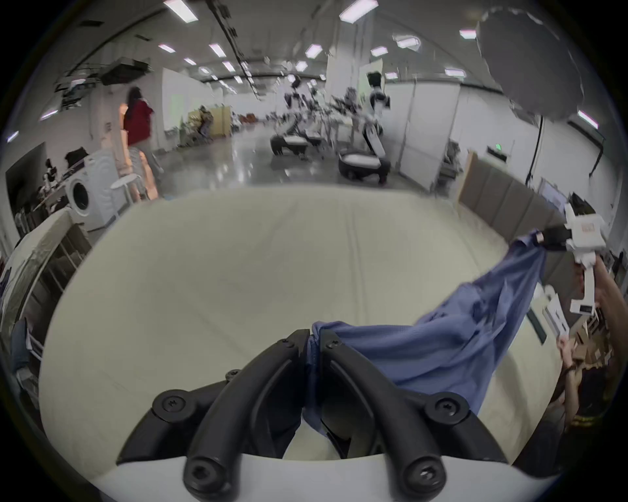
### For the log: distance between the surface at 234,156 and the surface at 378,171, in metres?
3.021 metres

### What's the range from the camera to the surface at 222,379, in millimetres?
212 millimetres

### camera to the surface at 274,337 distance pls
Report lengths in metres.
0.283 metres

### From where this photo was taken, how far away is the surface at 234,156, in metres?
3.456 metres

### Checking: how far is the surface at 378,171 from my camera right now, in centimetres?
227.0 centimetres

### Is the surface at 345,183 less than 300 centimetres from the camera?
yes

